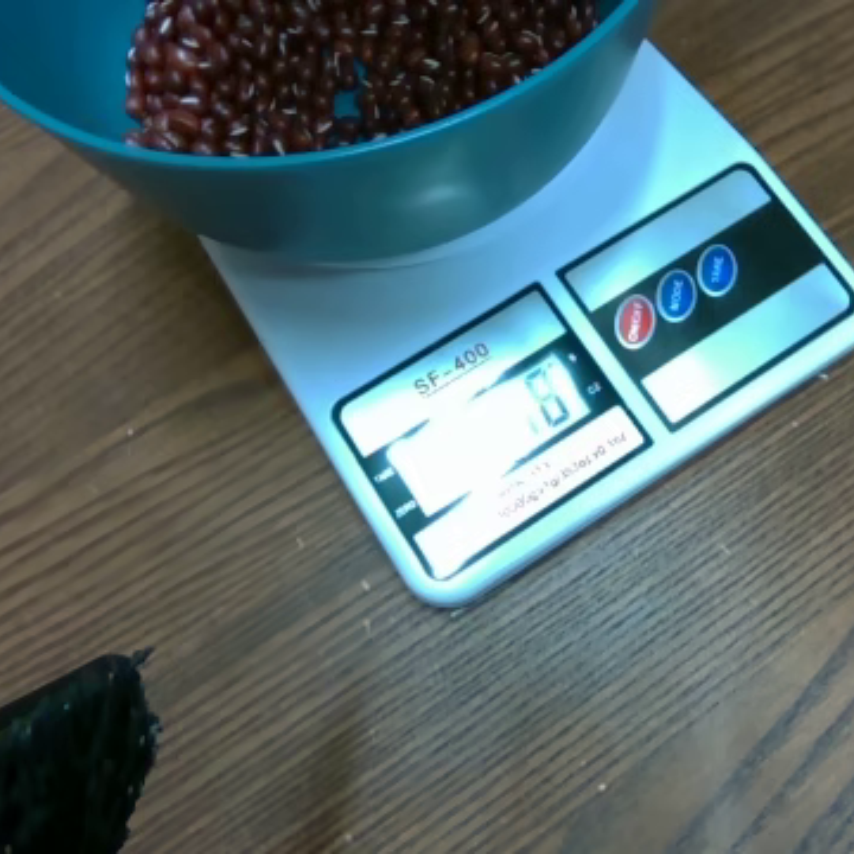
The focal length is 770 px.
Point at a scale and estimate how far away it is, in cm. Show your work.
Location: (515, 366)
Endpoints: (316, 436), (765, 166)
Span in pixels = sqrt((765 - 316)^2 + (436 - 166)^2) = 524 px
Actual span: about 15.1 cm
Distance = focal length * actual span / span in pixels = 770 * 15.1 / 524 = 22.2 cm
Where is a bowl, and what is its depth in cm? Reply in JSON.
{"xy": [373, 200], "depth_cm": 15.2}
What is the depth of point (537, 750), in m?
0.193
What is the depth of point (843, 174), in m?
0.249
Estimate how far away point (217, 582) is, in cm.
21.2
